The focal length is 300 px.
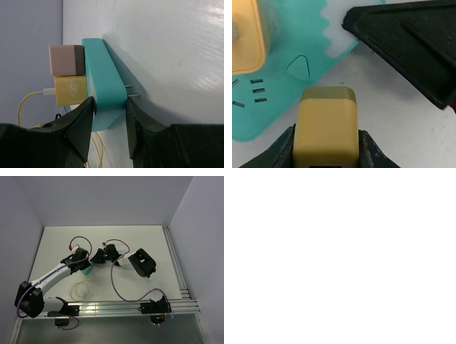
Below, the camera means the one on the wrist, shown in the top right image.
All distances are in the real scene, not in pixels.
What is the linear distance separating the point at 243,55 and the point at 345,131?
63mm

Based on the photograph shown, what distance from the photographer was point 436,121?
291mm

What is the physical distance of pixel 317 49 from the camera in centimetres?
19.1

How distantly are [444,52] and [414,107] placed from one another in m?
0.111

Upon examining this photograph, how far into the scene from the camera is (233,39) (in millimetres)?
140

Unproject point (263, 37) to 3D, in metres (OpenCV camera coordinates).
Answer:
(-0.038, -0.022, 0.145)

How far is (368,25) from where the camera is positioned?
0.184 meters

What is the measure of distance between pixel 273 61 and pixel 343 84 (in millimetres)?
75

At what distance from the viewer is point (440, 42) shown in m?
0.176

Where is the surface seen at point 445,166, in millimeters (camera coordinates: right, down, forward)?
(104, 85, 307)

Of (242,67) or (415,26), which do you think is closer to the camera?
(242,67)

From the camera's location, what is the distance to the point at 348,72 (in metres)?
0.248

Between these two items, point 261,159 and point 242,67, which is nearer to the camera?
point 261,159

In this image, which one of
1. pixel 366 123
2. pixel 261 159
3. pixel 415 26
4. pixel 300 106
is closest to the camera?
pixel 261 159

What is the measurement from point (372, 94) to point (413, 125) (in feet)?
0.178

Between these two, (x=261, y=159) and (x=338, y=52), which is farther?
(x=338, y=52)

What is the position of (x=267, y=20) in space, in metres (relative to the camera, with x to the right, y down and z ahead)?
(-0.040, -0.033, 0.161)

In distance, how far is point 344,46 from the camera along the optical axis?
194 millimetres

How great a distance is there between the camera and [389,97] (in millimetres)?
267

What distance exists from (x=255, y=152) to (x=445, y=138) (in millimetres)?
182

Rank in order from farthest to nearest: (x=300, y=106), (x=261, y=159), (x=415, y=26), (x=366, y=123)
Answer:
(x=366, y=123)
(x=415, y=26)
(x=300, y=106)
(x=261, y=159)

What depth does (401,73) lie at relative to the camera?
0.599ft

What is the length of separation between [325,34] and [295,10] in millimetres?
23
